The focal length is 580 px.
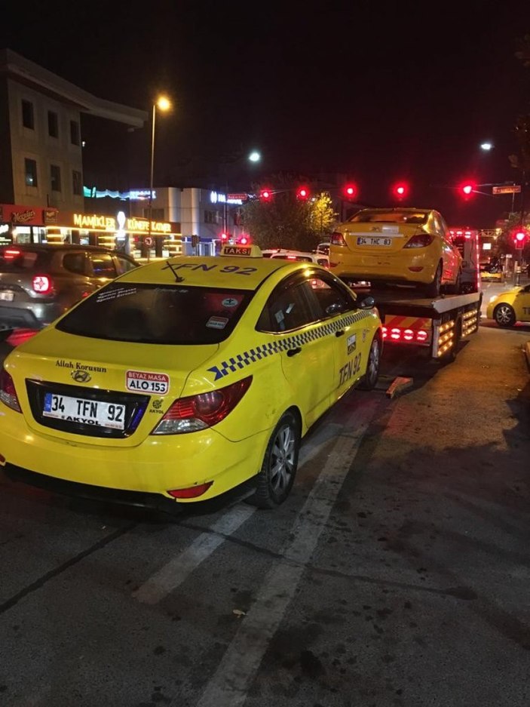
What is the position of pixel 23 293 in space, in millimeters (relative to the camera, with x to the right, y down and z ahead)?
(-3546, -875, 8562)

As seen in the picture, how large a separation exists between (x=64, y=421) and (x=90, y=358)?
15.7 inches

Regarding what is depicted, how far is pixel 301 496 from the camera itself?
4.40 meters

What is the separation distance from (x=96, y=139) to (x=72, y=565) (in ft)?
136

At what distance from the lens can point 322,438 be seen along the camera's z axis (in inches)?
223

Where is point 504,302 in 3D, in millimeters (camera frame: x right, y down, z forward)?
(6195, -1305, 15055)

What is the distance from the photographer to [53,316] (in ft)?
28.5

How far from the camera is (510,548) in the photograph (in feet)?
12.1

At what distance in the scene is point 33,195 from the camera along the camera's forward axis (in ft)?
95.6

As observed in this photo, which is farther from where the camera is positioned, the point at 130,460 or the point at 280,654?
the point at 130,460

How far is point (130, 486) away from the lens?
327cm

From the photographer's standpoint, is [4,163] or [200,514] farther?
[4,163]

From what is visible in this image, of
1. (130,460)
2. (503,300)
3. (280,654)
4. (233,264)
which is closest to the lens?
(280,654)

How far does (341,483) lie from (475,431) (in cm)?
214

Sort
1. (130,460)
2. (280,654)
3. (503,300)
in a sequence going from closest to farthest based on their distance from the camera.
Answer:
(280,654) < (130,460) < (503,300)

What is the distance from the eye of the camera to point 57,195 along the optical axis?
30984 millimetres

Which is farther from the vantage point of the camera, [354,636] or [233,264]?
[233,264]

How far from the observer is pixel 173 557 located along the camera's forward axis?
3.51m

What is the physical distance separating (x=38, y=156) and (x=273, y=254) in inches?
775

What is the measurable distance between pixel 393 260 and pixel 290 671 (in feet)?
23.0

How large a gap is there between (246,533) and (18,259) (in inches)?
262

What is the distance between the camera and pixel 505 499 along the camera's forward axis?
14.5 feet

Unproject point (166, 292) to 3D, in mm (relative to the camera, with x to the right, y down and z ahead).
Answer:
(-743, -463, 4414)
